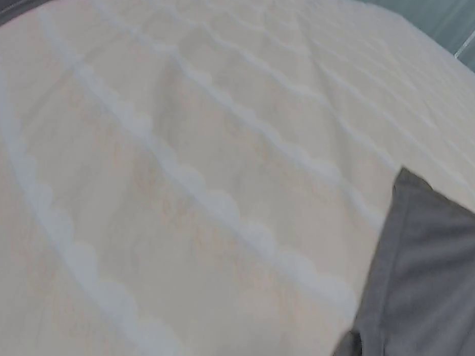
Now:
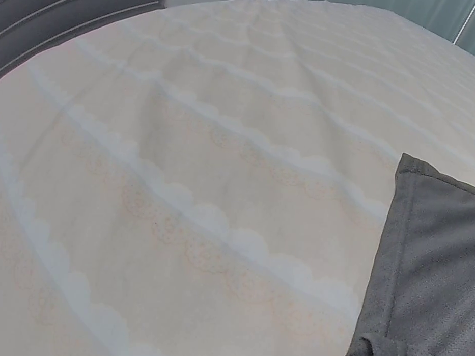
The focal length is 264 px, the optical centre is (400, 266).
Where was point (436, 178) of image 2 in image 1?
[428, 192]
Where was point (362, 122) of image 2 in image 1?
[367, 129]
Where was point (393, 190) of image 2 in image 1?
[391, 200]
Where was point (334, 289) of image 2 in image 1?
[334, 285]
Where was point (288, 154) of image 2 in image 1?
[298, 152]
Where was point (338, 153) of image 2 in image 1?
[344, 157]
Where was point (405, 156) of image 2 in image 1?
[403, 169]
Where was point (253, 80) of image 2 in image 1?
[268, 71]
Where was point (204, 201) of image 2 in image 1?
[218, 188]
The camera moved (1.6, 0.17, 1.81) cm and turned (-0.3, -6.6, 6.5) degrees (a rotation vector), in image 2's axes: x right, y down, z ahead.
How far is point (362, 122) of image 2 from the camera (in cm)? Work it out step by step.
In image 1: (367, 129)
Lens distortion: too large to triangulate
Depth ≈ 23.7 cm
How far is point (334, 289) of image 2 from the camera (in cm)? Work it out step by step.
In image 1: (334, 285)
Lens distortion: small
With the camera's turn undone = (334, 285) rotated by (0.3, 6.6, -6.5) degrees = (368, 289)
Disparity in x = 368 − 334 = 34 px
Pixels from centre = 368 − 400 = -32 px
Depth = (focal length × move right − pixels from centre × move ahead) / disparity = (264 × 1.6 − (-32) × 1.81) / 34 = (422.4 − (-57.92)) / 34 = 480.32 / 34 = 14.1 cm
